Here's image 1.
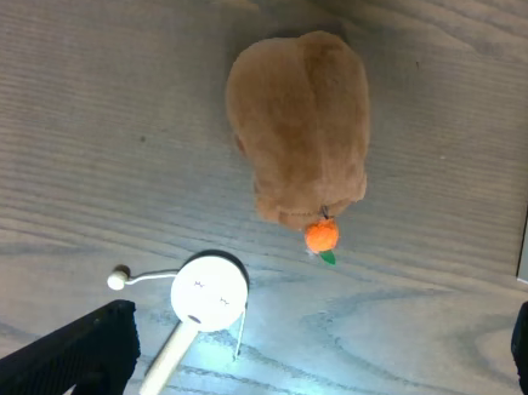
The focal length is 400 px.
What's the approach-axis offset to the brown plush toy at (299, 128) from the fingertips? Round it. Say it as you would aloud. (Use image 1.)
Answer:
Twelve centimetres.
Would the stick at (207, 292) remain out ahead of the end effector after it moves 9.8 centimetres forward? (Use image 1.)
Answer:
Yep.
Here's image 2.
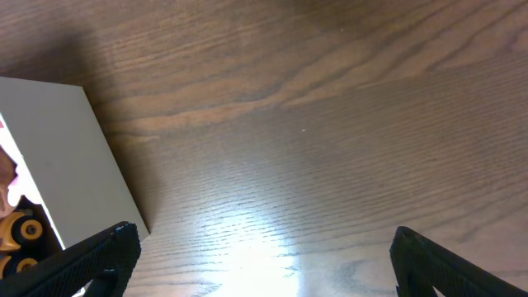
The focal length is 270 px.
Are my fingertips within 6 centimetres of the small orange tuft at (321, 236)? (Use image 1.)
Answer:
Nope.
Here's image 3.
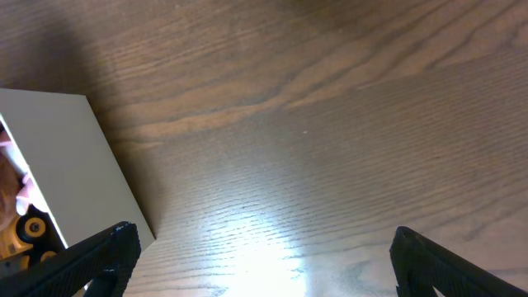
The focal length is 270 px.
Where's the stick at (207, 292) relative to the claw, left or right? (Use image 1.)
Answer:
Left.
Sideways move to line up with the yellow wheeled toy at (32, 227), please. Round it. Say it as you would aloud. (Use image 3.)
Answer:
Left: twenty-four centimetres.
